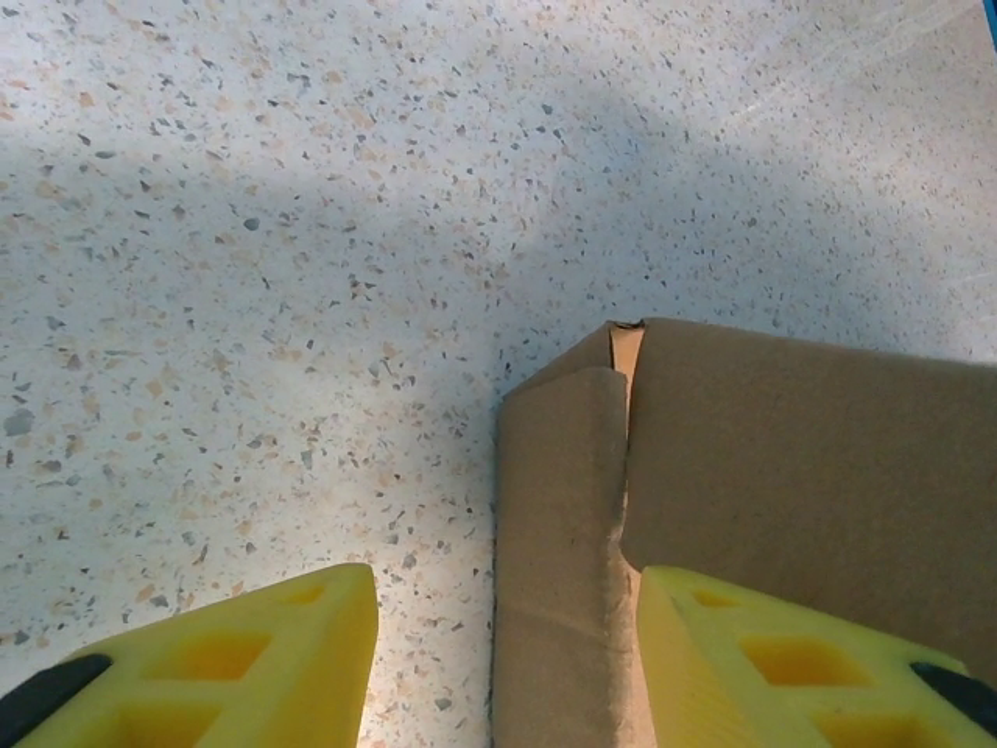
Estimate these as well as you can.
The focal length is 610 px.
Query: Tell me the sideways offset of the plain brown corrugated cardboard box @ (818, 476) relative to the end effector. Answer in inches. No need to be exact.
Result: right 2
Query: Guess how far the plain brown corrugated cardboard box is from the lens. Answer in inches. No need to be exact. Digits only.
Result: 4
